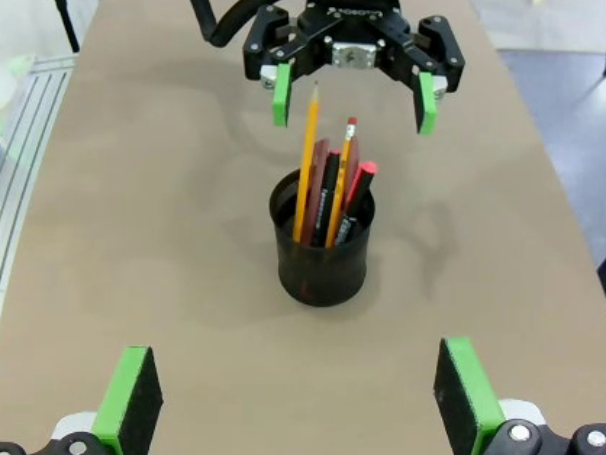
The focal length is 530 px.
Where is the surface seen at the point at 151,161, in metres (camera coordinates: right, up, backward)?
(-0.171, 0.074, -0.575)

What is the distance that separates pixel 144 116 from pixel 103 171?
0.09 meters

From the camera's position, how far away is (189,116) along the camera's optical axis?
61.6 cm

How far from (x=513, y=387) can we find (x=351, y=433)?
145 mm

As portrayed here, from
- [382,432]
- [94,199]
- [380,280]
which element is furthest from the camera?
[94,199]

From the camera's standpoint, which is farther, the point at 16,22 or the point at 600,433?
the point at 16,22

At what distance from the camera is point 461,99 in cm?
62.2

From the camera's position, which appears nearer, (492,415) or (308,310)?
(492,415)

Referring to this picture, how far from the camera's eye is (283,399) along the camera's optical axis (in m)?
0.42

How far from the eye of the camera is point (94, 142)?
0.60 m

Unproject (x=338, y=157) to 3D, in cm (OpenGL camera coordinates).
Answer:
(2.8, 5.6, -41.7)

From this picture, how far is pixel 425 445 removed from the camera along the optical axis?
15.43 inches

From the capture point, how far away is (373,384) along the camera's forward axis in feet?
1.39

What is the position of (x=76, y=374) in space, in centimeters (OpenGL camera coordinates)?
(-20.3, -13.4, -43.1)

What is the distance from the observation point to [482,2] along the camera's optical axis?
8.202ft

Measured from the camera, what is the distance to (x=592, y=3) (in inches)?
99.61

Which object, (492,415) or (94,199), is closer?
(492,415)

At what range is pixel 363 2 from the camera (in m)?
0.36

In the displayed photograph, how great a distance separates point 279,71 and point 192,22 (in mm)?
470

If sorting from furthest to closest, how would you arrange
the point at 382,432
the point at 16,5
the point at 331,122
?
the point at 16,5 → the point at 331,122 → the point at 382,432

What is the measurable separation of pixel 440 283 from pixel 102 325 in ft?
1.04

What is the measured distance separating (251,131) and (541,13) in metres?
2.49

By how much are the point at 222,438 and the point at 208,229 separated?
209 mm
